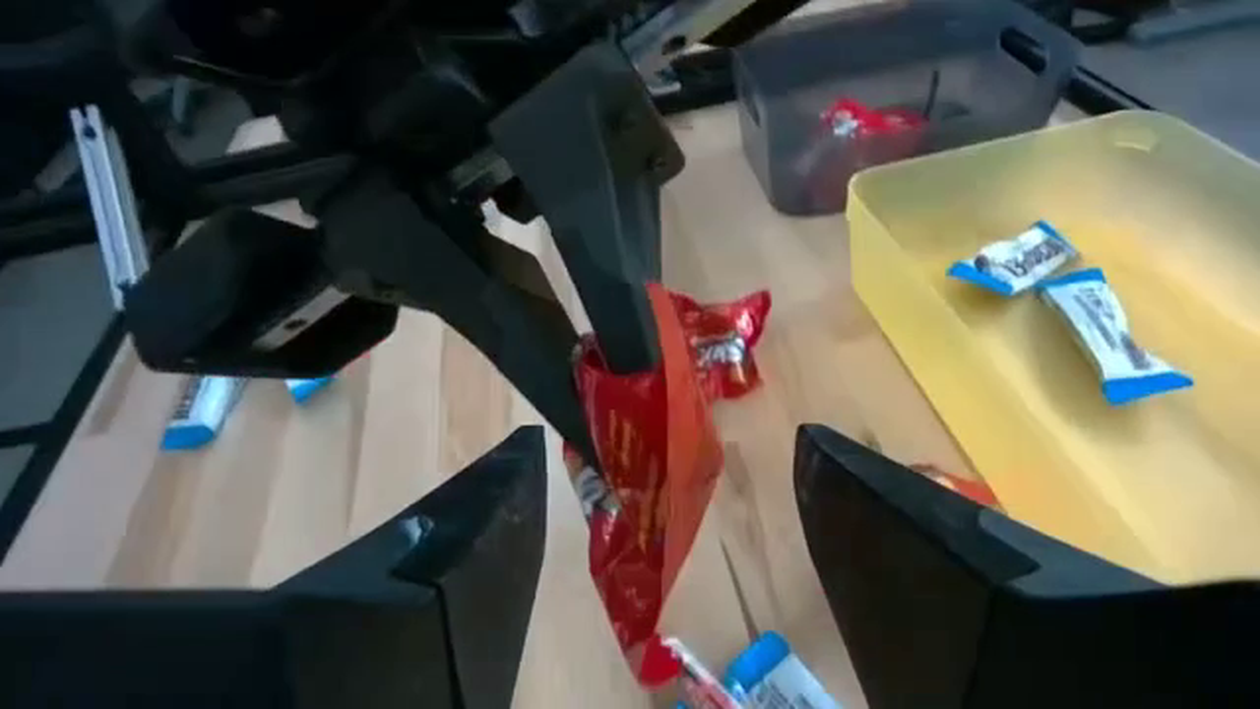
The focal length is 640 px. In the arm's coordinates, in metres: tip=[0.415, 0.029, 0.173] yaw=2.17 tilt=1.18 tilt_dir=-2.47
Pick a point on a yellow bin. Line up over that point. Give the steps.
Yellow bin: pixel (1131, 479)
Spot straight below the gripper: (693, 490)
Error right in the image ≈ 0.184 m
Error up in the image ≈ 0.099 m
Image right, in the arm's axes = (cos(yaw), sin(yaw)) = (cos(2.17), sin(2.17)) = (-0.564, 0.826)
Image up, in the arm's axes = (-sin(yaw), cos(yaw)) = (-0.826, -0.564)
Move = error right · image right + error up · image up = 0.184 · (-0.564, 0.826) + 0.099 · (-0.826, -0.564) = (-0.186, 0.096) m
Goal = tip + move = (0.415, 0.029) + (-0.186, 0.096) = (0.229, 0.125) m
Length of the move = √((-0.186)² + 0.096²) = 0.209 m
Lined up before moving (within 0.02 m)? 0.209 ≥ 0.02, so no
